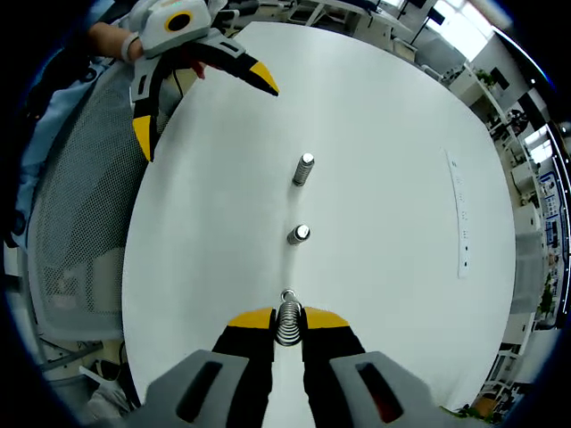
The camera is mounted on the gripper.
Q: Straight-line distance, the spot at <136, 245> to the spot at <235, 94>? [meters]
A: 0.290 m.
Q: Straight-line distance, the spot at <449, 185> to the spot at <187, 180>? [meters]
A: 0.483 m.
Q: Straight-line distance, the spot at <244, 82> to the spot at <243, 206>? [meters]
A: 0.248 m.
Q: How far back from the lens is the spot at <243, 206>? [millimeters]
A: 228 mm.
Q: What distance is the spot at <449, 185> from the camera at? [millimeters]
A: 288 mm.
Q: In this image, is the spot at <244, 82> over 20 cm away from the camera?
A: Yes.
